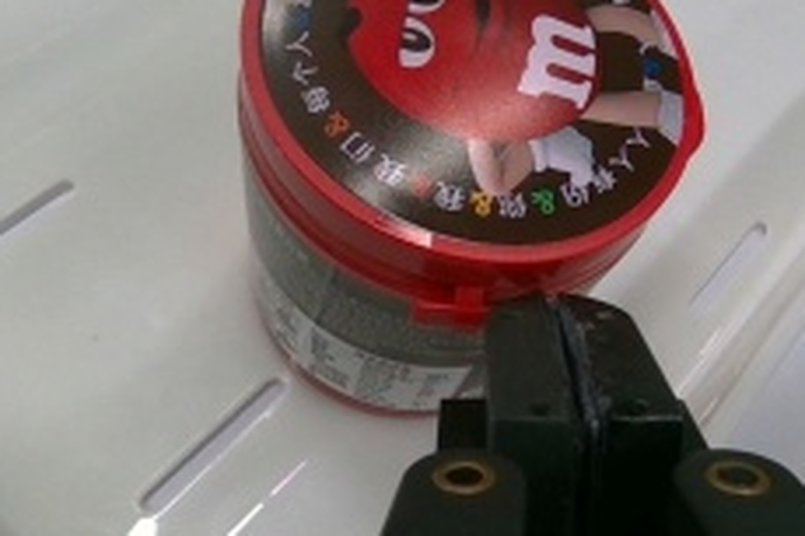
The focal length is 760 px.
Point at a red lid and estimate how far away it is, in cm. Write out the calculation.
Position in the image: (474, 110)
Edges: (243, 124), (701, 124)
Apparent span = 701 - 243 = 458 px
True span ≈ 6.5 cm
Distance = focal length · true span / apparent span = 760 · 6.5 / 458 = 10.8 cm
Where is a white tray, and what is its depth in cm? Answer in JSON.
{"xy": [15, 376], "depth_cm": 15.0}
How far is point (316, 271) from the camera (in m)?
0.12
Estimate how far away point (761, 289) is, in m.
0.19
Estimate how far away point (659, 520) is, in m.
0.08
